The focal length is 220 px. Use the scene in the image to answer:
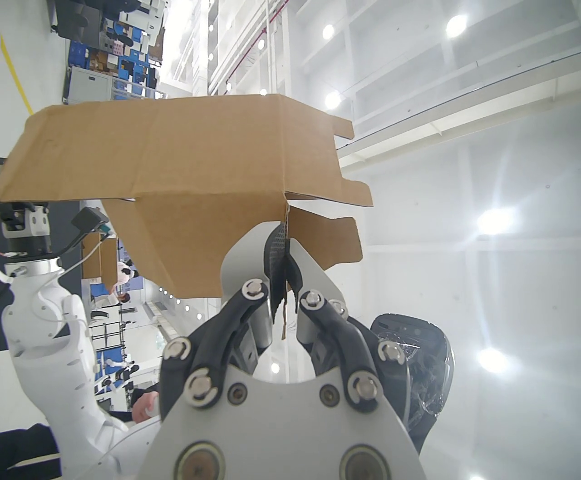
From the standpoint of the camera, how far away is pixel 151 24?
3212mm

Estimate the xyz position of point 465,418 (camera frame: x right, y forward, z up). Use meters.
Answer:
(4.661, 5.027, -4.491)

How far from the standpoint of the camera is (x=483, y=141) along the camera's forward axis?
4722mm

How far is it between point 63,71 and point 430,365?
6631 mm

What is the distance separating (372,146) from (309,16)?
6.274m

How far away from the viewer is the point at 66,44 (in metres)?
3.465

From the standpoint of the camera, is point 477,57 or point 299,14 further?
point 299,14

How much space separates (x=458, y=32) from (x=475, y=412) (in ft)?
30.605

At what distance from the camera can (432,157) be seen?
5481 millimetres

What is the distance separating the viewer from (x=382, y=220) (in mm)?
6606

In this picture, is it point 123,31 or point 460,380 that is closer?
point 123,31

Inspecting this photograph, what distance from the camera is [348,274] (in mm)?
7444

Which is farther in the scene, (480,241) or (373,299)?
(373,299)

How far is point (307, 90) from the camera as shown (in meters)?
7.934

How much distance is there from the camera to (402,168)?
6046mm

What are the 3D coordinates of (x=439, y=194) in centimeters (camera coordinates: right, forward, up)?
(406.6, 552.0, 125.1)

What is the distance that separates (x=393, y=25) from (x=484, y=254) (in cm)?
673.3

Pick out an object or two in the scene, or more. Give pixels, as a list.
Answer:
- carton [181,168]
